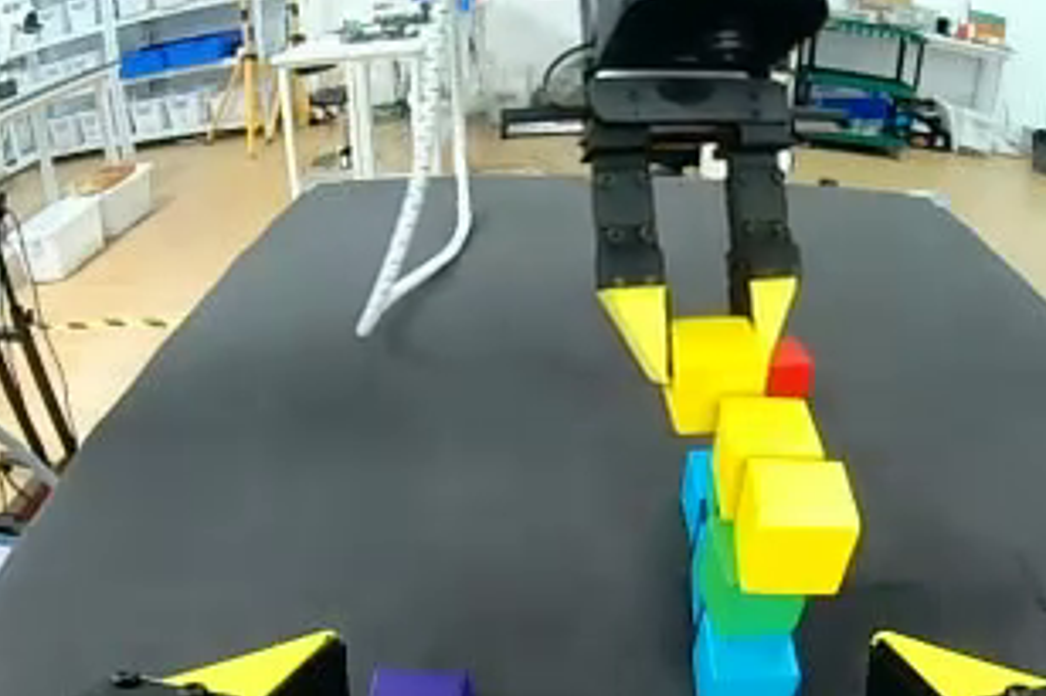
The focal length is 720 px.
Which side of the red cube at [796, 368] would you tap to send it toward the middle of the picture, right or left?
right
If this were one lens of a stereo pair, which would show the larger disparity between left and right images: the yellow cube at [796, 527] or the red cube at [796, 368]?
the yellow cube
